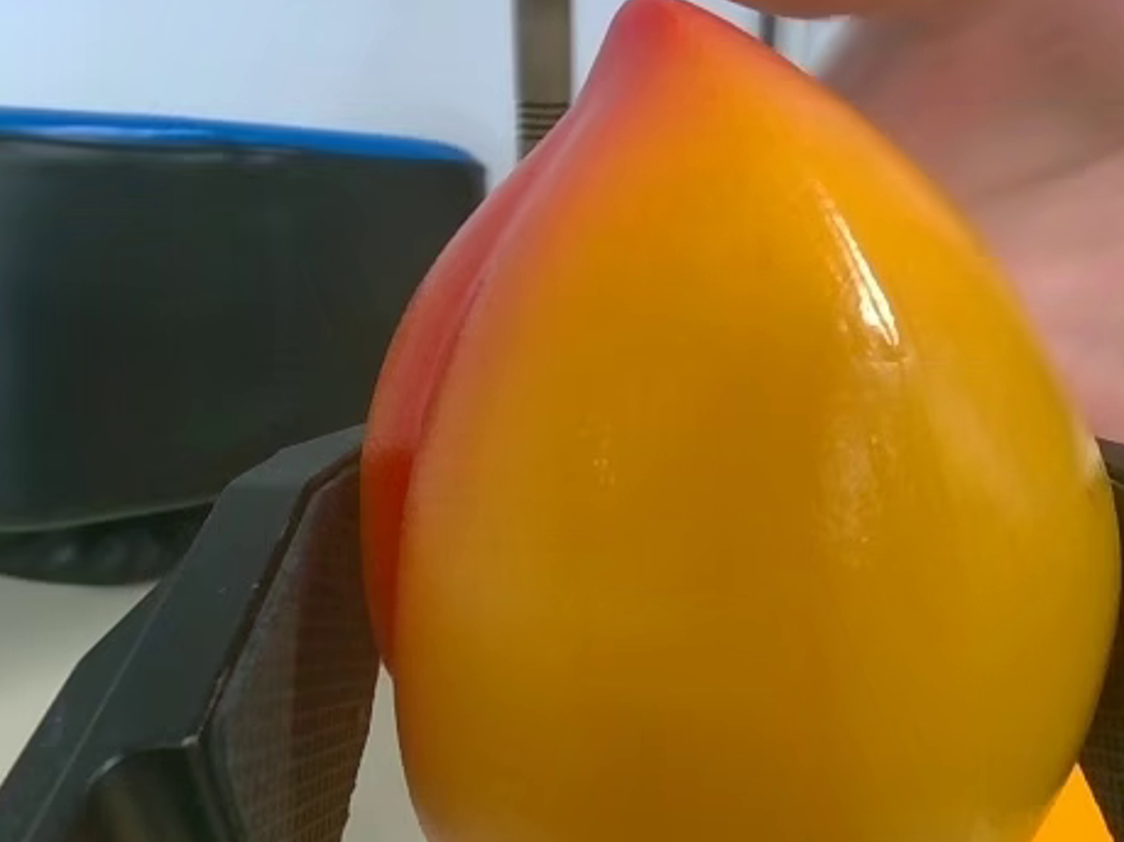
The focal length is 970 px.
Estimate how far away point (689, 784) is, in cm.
6.4
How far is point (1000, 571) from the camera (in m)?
0.064
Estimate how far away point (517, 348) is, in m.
0.067
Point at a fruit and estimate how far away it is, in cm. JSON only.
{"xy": [738, 520], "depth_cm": 6.3}
